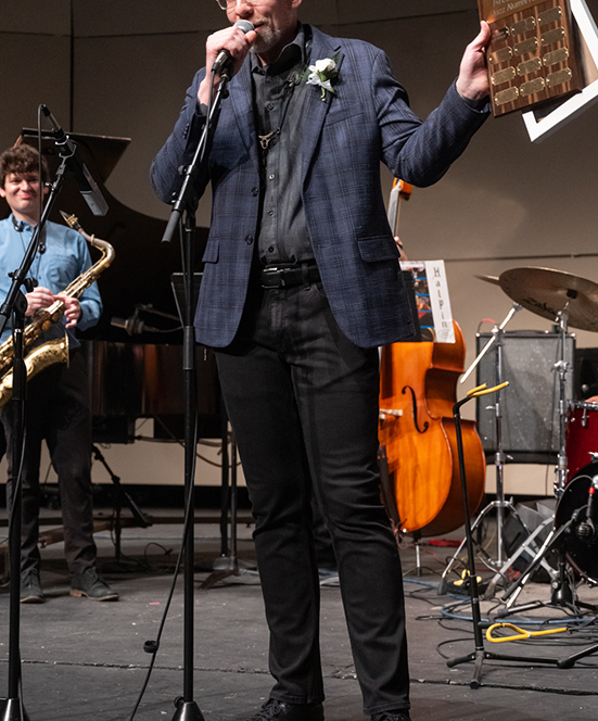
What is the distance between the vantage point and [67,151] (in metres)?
2.34

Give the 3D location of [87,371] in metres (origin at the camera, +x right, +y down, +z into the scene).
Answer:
(-0.87, 0.05, 4.20)

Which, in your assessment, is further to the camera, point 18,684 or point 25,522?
point 25,522

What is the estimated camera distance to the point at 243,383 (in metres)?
2.18

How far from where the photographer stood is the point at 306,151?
2107 millimetres

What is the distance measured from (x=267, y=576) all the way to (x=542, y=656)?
4.15ft

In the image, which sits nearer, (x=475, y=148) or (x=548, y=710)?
(x=548, y=710)

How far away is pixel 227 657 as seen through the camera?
10.1 feet

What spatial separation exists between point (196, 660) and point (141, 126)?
17.8ft

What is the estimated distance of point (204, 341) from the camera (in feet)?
7.21

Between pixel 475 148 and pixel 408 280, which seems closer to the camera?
pixel 408 280

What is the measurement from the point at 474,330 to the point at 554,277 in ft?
10.6

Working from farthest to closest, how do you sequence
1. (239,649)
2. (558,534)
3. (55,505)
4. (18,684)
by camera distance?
(55,505), (558,534), (239,649), (18,684)

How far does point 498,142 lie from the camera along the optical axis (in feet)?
24.1

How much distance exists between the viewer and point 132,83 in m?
7.68

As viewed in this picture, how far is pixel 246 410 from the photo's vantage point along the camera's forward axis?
7.14 ft

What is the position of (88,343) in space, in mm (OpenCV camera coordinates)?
(-889, -71, 4284)

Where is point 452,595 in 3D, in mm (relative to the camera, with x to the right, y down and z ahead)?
(625, 960, 4217)

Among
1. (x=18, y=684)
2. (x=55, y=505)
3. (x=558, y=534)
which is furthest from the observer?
(x=55, y=505)

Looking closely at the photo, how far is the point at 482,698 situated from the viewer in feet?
8.47

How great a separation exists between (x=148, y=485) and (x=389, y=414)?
3.78 m

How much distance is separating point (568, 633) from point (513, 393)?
2.00 meters

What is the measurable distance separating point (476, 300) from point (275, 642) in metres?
5.46
